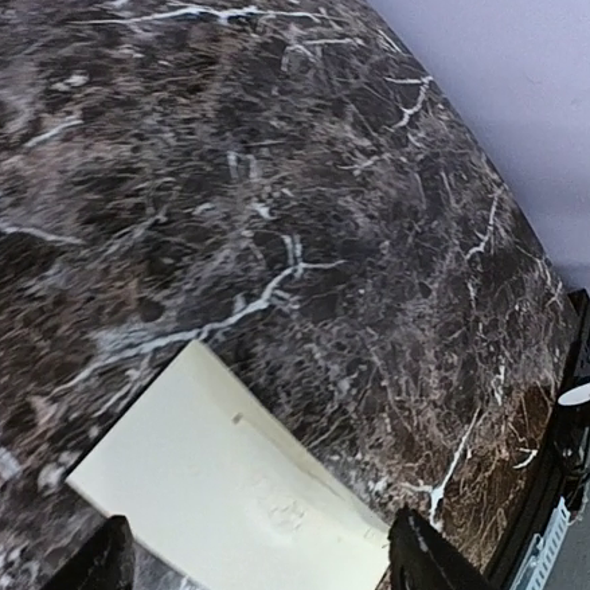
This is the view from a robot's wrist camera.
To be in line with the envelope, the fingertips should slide 0.019 m left.
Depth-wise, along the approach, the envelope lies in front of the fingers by 0.120 m.
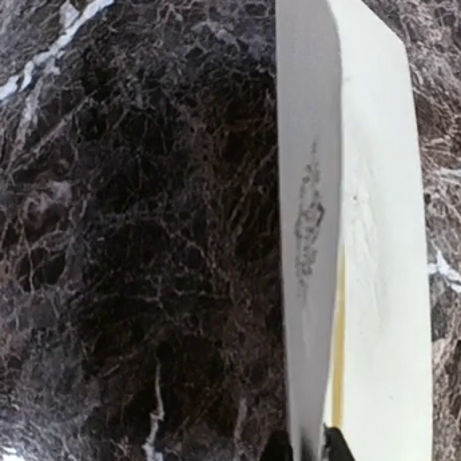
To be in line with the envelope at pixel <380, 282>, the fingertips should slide 0.026 m right.
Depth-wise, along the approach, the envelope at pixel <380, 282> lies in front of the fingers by 0.068 m.
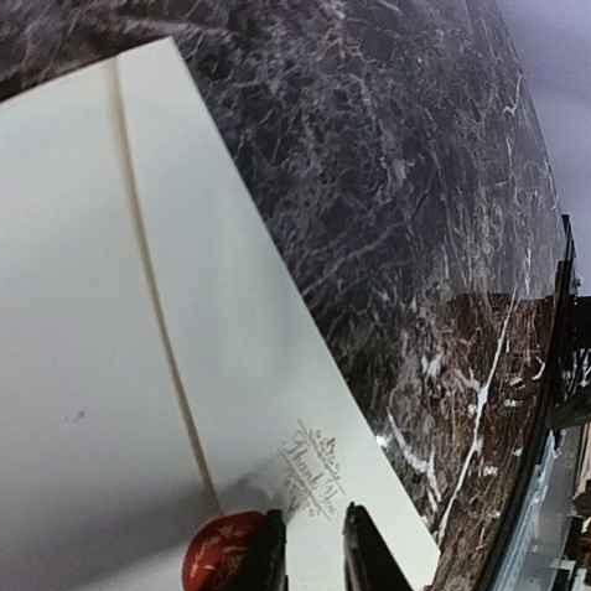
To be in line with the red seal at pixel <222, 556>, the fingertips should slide 0.021 m left.
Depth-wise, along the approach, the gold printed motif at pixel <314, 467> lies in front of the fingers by 0.018 m.
